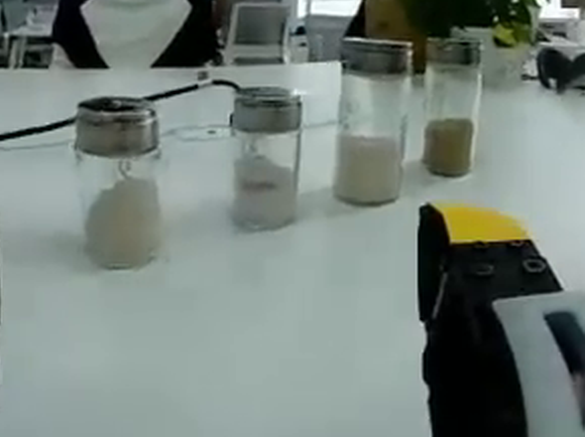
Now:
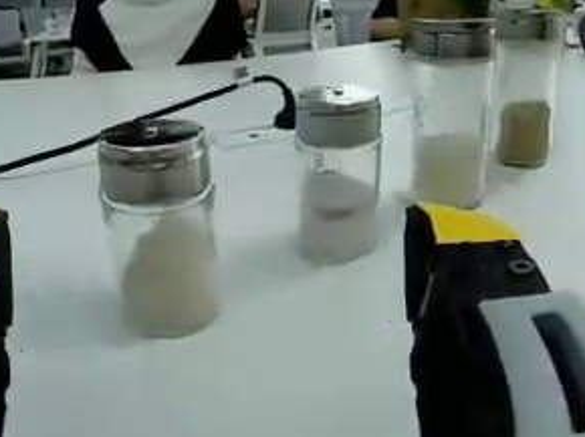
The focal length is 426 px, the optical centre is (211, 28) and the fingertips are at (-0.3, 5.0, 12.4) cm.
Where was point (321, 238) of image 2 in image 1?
[250, 207]
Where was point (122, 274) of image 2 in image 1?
[86, 214]
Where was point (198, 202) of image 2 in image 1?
[148, 158]
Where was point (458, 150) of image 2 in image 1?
[376, 152]
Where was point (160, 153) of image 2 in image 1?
[122, 116]
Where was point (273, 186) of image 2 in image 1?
[214, 166]
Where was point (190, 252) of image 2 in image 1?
[142, 204]
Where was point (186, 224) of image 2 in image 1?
[139, 181]
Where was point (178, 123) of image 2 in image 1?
[138, 101]
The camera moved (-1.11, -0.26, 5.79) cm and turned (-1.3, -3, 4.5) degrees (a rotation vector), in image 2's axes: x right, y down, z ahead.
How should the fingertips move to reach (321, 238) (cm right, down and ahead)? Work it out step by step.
Match in image 1: (250, 207)
Lens distortion: too large to triangulate
Depth ≈ 19.7 cm
Right of the camera ≈ 5.8 cm
Down from the camera ≈ 11.0 cm
Offset = (right, down, depth) - fingertips = (5.8, 11.0, 19.7) - (-0.3, 5.0, 12.4) = (6.1, 6.0, 7.3) cm
Would the fingertips close on that exact spot? no
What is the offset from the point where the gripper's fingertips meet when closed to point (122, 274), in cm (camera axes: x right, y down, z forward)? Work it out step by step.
Match in image 1: (86, 214)
Lens distortion: too large to triangulate
Depth ≈ 15.0 cm
Right of the camera ≈ -3.6 cm
Down from the camera ≈ 10.1 cm
Offset = (right, down, depth) - fingertips = (-3.6, 10.1, 15.0) - (-0.3, 5.0, 12.4) = (-3.3, 5.1, 2.6) cm
Would the fingertips close on that exact spot? no
